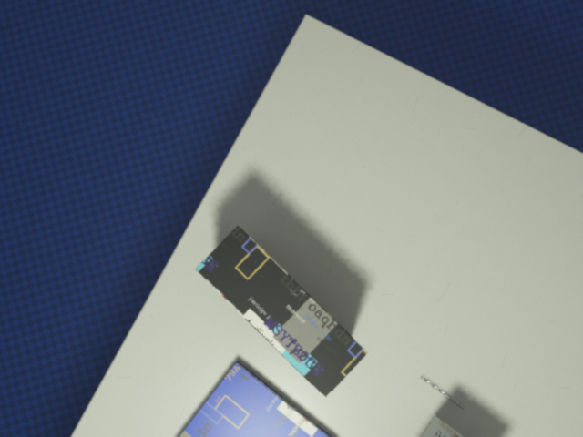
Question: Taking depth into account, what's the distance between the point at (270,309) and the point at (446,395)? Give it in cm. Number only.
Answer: 27

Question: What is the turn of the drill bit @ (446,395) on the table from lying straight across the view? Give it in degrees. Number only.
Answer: 36

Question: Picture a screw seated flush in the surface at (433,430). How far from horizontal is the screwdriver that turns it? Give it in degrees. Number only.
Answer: 0

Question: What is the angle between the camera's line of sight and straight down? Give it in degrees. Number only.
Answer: 7

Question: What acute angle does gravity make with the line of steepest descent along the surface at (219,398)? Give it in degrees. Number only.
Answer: 90

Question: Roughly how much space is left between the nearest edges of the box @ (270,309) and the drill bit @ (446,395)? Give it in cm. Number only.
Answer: 10

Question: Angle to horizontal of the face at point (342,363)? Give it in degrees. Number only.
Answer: 0

